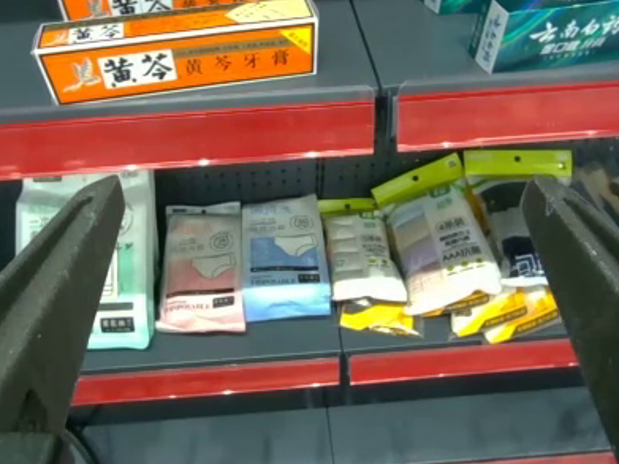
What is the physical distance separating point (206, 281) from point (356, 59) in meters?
0.419

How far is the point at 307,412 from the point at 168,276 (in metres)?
0.461

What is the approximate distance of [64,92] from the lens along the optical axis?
341 mm

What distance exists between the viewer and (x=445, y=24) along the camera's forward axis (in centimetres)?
42.1

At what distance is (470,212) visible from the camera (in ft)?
2.449

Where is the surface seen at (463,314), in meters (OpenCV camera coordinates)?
(0.197, 0.106, 0.694)

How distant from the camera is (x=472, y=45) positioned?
38.8 centimetres

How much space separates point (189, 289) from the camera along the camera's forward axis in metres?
0.705

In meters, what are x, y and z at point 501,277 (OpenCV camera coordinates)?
(0.236, 0.057, 0.667)

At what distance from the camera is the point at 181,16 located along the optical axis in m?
0.342

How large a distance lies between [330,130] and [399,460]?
807mm

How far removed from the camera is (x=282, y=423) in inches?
39.74

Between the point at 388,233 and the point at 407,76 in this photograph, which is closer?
the point at 407,76

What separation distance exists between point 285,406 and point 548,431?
49.9cm

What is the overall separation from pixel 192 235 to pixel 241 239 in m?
0.073

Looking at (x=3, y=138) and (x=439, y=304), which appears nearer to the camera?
(x=3, y=138)

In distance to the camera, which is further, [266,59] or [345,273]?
[345,273]

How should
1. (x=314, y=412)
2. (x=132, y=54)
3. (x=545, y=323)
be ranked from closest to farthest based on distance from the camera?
(x=132, y=54) → (x=545, y=323) → (x=314, y=412)

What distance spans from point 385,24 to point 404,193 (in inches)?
15.65

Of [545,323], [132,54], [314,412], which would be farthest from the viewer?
[314,412]

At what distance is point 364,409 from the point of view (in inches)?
40.61

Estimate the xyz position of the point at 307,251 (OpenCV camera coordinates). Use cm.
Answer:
(-0.4, 2.6, 73.8)

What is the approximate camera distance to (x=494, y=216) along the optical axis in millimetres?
726
